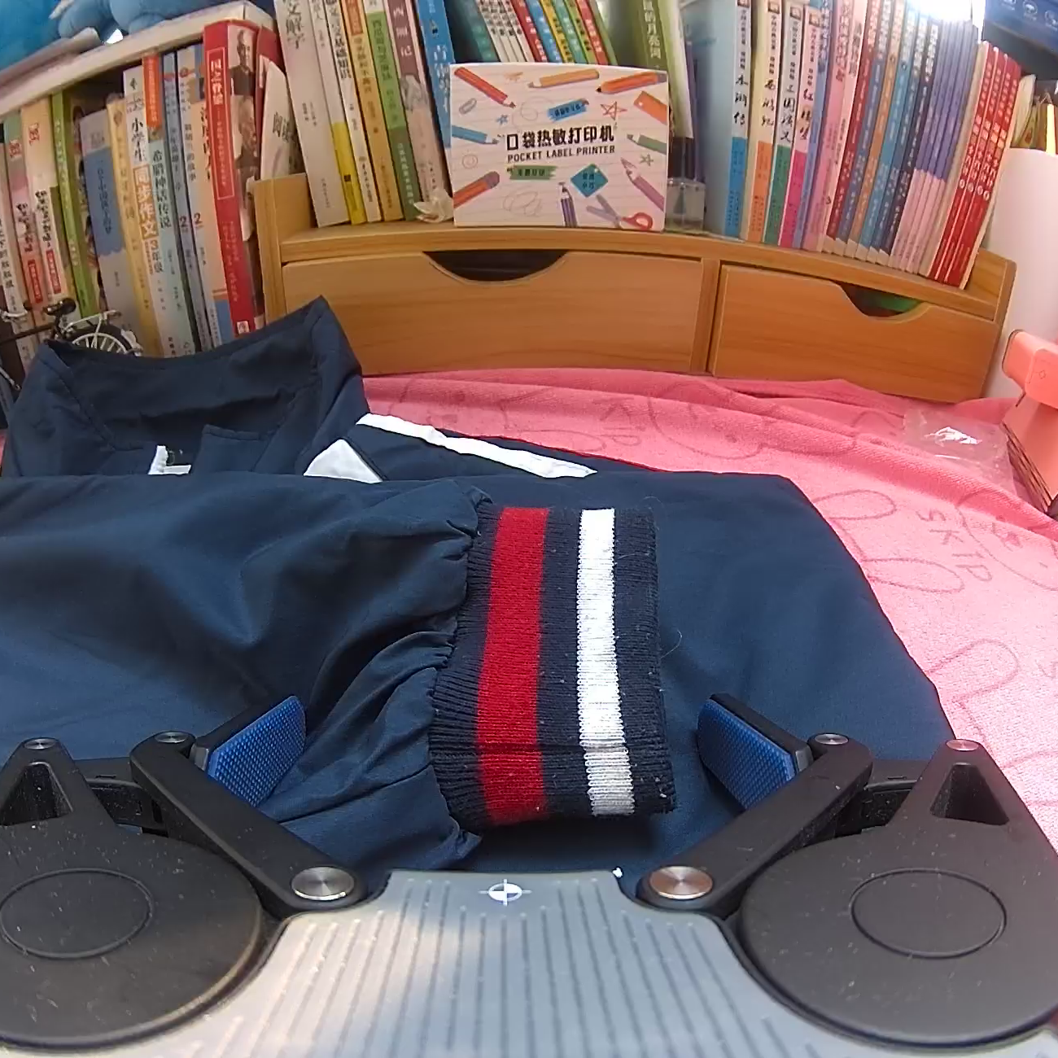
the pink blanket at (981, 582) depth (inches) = 8
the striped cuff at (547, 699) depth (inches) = 5
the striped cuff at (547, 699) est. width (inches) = 2
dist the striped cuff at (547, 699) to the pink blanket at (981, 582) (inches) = 8
